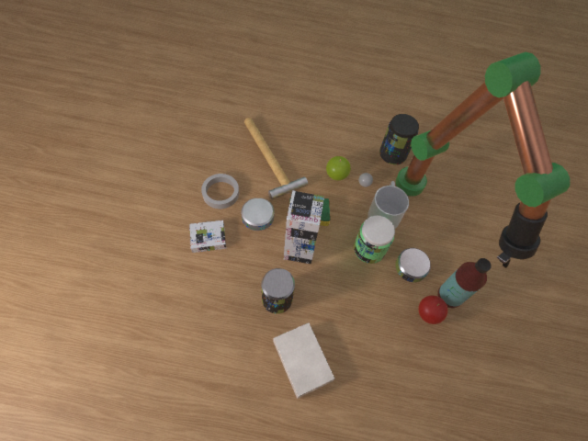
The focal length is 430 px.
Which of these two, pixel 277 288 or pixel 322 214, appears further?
pixel 322 214

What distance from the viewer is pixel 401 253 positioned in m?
1.095

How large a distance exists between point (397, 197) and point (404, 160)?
0.542 feet

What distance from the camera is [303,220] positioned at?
921 millimetres

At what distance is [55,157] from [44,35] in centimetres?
51.1

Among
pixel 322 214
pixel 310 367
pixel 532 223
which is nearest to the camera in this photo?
pixel 532 223

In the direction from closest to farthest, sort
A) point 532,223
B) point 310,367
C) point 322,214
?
point 532,223
point 310,367
point 322,214

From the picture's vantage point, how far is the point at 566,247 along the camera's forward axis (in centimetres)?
116.4

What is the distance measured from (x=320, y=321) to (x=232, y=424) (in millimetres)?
291

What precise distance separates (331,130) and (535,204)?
2.218ft

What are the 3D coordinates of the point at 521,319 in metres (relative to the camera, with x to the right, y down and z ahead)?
(0.568, 0.247, 1.058)

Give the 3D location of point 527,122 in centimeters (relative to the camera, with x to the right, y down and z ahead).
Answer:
(42.2, -17.7, 76.3)

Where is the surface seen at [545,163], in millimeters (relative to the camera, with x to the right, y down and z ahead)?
(458, -105, 769)

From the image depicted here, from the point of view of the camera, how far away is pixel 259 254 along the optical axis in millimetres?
1109

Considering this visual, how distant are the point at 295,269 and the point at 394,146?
444mm

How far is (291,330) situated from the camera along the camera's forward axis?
0.983 metres

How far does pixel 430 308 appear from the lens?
99.8cm

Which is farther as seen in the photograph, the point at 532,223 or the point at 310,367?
the point at 310,367

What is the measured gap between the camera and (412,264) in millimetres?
1078

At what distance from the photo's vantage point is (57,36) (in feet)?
4.757

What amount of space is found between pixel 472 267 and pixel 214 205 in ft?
2.150

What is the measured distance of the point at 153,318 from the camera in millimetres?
1017
